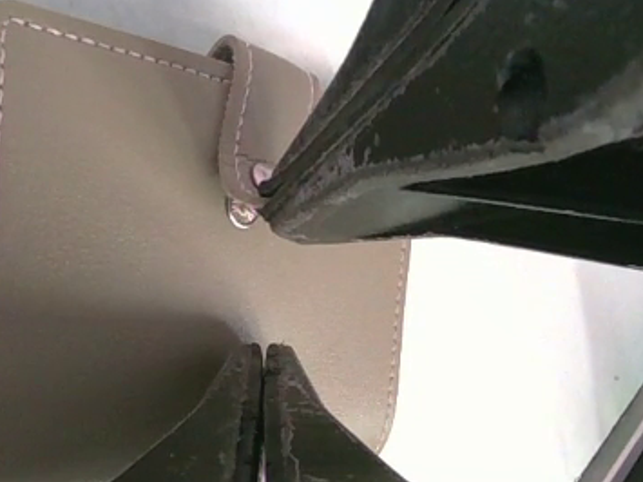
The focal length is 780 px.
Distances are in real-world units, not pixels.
<question>need distance point (625, 171) to point (381, 336)</question>
<answer>8.8 centimeters.</answer>
<question>I'm trying to figure out how much farther back point (625, 171) is than point (500, 2). Any idea?</question>
<answer>2.8 centimeters.</answer>
<question>Is point (301, 80) less than 40 centimeters from the camera? True or false?</question>
<answer>True.</answer>
<question>Estimate the distance from the camera to point (381, 336).</question>
<answer>17.7 centimeters.</answer>
<question>Find the distance between point (549, 421) and point (185, 468).</question>
<answer>21.6 centimeters.</answer>
